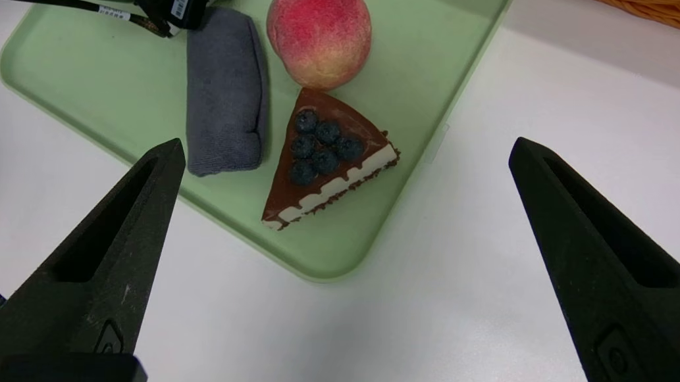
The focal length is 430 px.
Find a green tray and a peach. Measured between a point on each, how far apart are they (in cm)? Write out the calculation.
Green tray: pixel (84, 64), depth ≈ 37.6 cm
Peach: pixel (318, 15), depth ≈ 25.9 cm
Offset in the image plane ≈ 20.5 cm
Depth offset = 37.6 − 25.9 = 11.7 cm
Total distance = √(offset in the image plane² + depth offset²) = √(20.5² + 11.7²) = 23.6 cm
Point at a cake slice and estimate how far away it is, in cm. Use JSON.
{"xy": [339, 152], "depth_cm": 25.6}
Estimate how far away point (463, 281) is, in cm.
27.1
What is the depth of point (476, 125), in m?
0.293
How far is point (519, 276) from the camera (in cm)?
26.5
